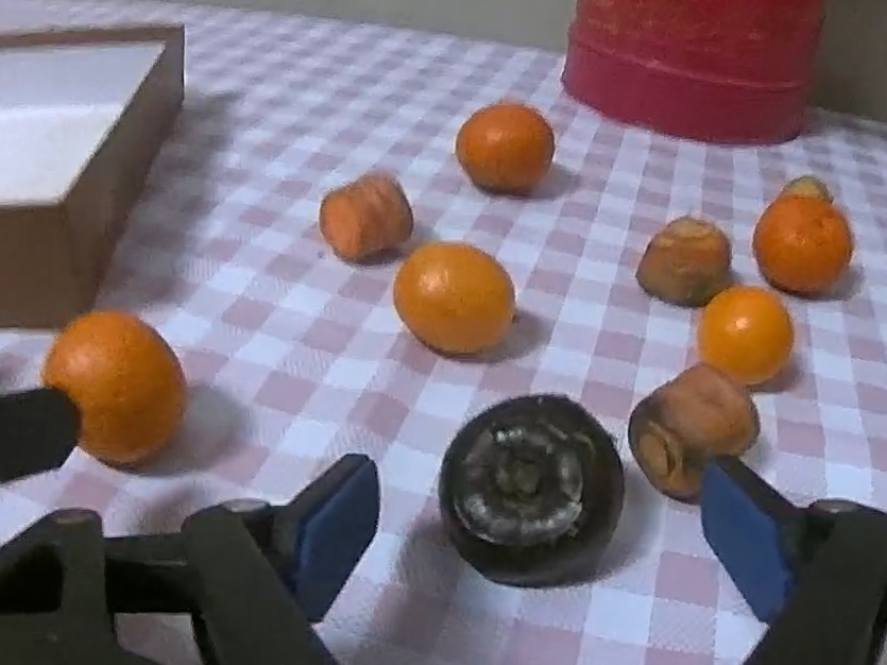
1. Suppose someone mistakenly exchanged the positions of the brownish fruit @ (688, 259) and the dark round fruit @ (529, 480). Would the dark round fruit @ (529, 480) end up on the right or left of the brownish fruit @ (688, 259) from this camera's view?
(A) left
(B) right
B
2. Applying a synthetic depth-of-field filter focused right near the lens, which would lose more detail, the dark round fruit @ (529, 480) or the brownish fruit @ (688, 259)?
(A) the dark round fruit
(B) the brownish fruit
B
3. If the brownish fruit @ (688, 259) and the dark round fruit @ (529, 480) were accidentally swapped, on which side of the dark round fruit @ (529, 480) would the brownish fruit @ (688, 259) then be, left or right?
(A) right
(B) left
B
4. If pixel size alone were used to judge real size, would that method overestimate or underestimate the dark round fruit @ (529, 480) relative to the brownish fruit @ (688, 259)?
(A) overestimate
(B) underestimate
A
